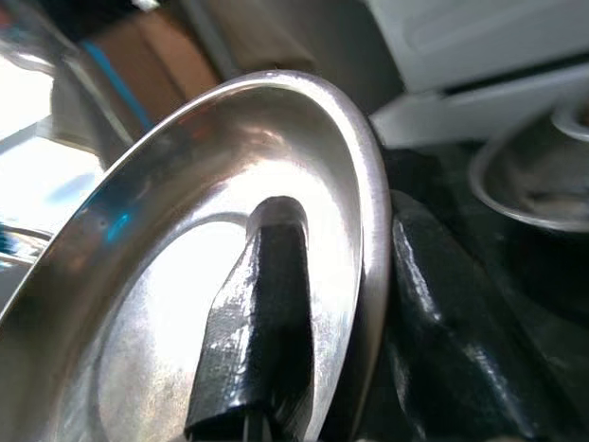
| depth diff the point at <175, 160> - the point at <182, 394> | 57 millimetres |
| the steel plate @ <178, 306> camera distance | 171 millimetres |
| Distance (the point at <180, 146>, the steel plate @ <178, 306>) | 80 millimetres |
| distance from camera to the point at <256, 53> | 390 millimetres |
